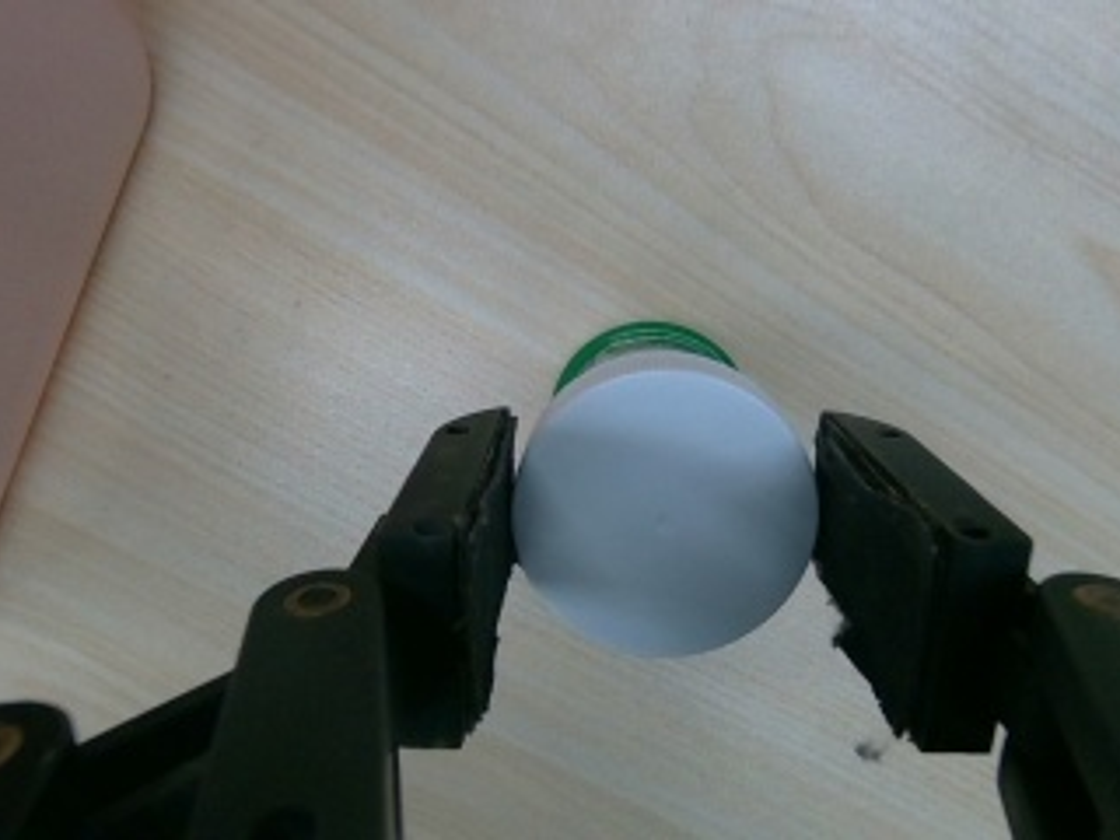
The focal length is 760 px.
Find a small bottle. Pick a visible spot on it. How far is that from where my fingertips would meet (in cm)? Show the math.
Where the fingertips would meet: at (657, 463), depth ≈ 11.2 cm
Small bottle: at (663, 505), depth ≈ 8.8 cm
Forward = object depth - fingertip depth = 8.8 - 11.2 = -2.4 cm
Right of the fingertips ≈ -0.1 cm
Down from the fingertips ≈ 0.3 cm
Straight-line distance = √(forward² + right² + down²) = √((-2.4)² + (-0.1)² + 0.3²) = 2.4 cm
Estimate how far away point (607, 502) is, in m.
0.088
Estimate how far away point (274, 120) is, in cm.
14.1
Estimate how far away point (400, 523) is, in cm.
7.3
